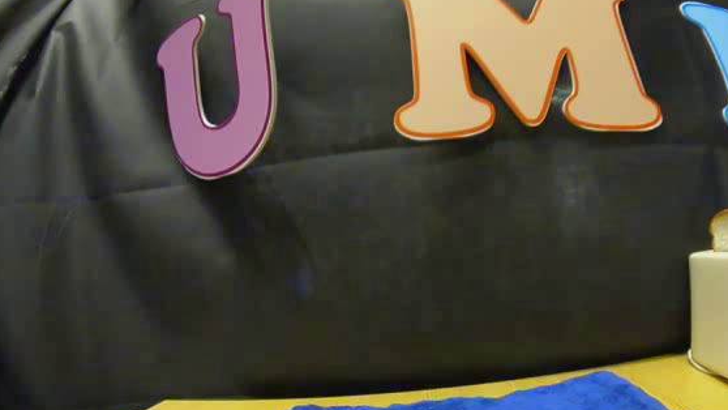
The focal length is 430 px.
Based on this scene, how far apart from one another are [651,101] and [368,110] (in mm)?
377

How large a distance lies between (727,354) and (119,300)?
80.3 centimetres

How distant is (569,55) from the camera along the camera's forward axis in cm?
48.3

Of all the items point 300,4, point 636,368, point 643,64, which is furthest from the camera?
point 300,4

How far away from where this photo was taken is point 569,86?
478 millimetres

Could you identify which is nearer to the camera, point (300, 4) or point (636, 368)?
point (636, 368)

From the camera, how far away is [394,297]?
48.8cm

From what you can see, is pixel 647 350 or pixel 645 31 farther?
pixel 645 31

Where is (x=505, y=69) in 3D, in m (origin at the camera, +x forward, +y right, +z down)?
(0.488, 0.166, -0.203)

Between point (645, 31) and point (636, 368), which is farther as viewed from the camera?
point (645, 31)

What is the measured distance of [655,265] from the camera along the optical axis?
430 mm

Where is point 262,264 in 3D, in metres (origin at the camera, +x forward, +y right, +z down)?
(0.522, -0.131, 0.081)

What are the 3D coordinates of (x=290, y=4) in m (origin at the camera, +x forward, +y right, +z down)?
(0.559, -0.124, -0.347)

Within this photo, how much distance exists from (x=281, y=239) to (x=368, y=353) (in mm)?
196

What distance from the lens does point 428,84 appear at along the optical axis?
1.634 feet

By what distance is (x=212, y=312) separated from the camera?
0.53 meters

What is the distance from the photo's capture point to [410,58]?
0.51m

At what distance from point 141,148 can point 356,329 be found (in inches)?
17.55

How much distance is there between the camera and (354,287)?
0.50 metres

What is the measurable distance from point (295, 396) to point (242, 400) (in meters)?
0.09

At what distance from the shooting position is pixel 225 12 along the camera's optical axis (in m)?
0.49

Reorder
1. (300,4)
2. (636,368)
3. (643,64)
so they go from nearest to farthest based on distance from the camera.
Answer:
1. (636,368)
2. (643,64)
3. (300,4)

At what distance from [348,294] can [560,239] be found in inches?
10.56
